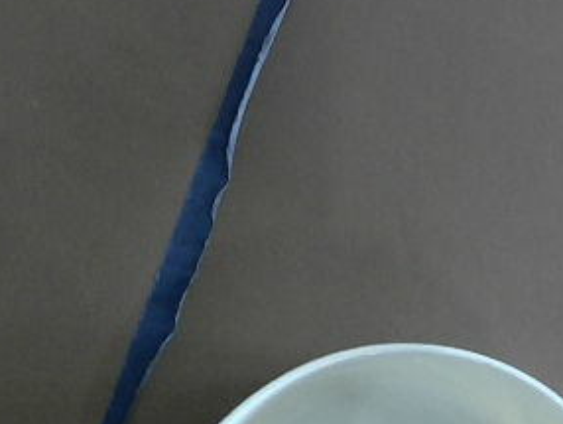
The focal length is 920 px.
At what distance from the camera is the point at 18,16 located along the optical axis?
0.269 m

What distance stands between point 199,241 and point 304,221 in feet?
0.100

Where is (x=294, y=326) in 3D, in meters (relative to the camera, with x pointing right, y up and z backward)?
(0.004, -0.033, -0.270)

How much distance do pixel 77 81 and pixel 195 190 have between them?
0.152 ft

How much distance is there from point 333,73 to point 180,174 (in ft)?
0.178

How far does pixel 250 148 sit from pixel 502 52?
0.275 ft

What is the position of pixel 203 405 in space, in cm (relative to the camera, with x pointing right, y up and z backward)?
(-2.2, -5.4, -26.9)

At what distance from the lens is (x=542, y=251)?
0.905 ft

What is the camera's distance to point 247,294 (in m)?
0.269

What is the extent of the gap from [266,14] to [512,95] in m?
0.080

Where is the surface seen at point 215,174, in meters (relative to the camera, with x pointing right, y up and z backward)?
(-0.019, 0.011, -0.271)

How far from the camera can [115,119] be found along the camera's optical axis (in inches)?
10.60

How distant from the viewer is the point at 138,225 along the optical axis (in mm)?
268

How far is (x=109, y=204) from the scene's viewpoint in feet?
0.878

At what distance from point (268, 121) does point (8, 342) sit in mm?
94

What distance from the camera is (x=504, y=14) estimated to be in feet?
0.912

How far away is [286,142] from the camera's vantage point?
272 mm

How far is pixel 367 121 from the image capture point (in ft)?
0.898
